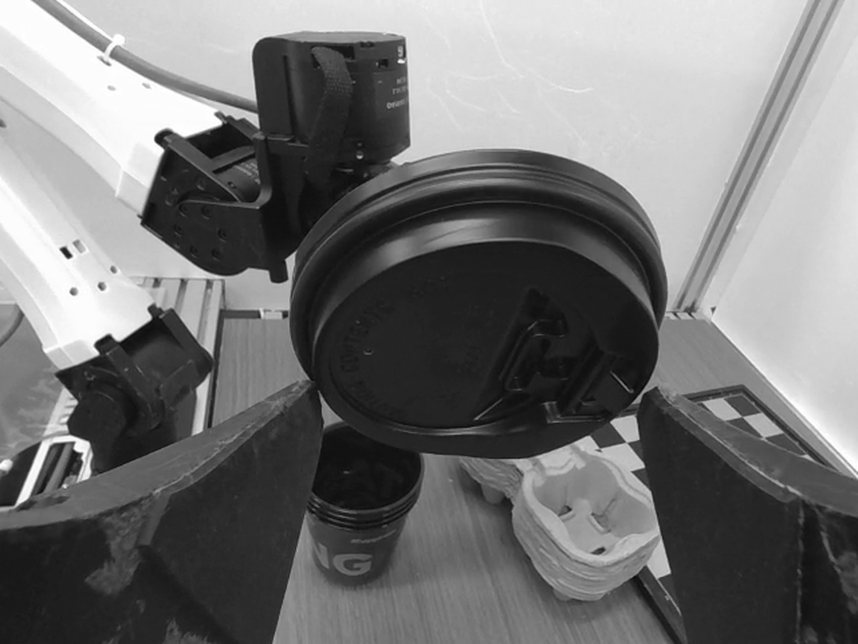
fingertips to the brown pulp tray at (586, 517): 389 millimeters
